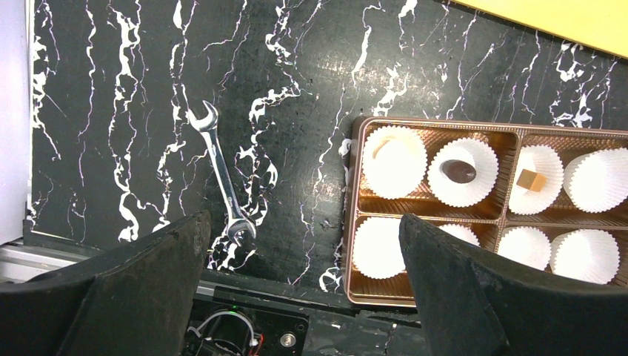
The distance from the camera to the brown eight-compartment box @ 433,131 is 0.333m.
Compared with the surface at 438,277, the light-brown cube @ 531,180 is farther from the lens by 0.245m.
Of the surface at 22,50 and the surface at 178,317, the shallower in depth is the surface at 178,317.
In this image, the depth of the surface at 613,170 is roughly 0.345m.
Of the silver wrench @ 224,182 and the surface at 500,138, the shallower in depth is the surface at 500,138.
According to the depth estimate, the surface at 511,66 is 0.345m from the camera.
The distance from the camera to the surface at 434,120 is 0.305m.
